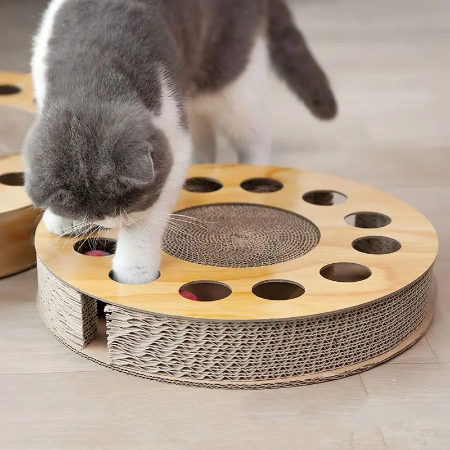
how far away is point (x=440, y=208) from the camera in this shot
roughly 115.6cm
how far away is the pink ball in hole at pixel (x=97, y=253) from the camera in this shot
roughly 96.2cm
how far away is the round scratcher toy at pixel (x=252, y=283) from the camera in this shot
roughly 88.7cm
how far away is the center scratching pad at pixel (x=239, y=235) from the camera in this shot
roughly 98.5cm
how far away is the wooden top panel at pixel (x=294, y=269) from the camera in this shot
roughly 90.7cm
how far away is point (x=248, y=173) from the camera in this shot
roughly 108.5cm
